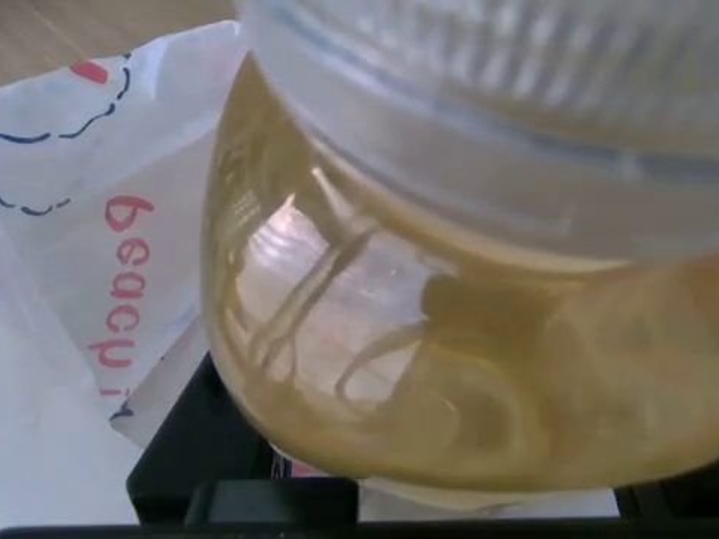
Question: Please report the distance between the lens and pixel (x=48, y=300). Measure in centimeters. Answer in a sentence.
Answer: Pixel (x=48, y=300) lies at roughly 15.5 cm from the camera.

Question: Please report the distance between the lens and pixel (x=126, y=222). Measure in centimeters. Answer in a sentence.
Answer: Pixel (x=126, y=222) lies at roughly 17.5 cm from the camera.

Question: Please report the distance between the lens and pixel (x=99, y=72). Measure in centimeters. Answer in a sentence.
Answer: Pixel (x=99, y=72) lies at roughly 15.9 cm from the camera.

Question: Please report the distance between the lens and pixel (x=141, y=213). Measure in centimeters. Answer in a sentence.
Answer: Pixel (x=141, y=213) lies at roughly 17.7 cm from the camera.

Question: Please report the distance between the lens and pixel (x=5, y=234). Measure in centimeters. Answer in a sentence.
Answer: Pixel (x=5, y=234) lies at roughly 14.8 cm from the camera.

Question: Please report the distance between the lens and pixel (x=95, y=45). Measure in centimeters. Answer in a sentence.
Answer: Pixel (x=95, y=45) lies at roughly 38.2 cm from the camera.

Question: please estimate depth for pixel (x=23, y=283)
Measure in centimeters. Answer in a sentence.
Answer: By my estimate, pixel (x=23, y=283) is 14.9 cm from the camera.

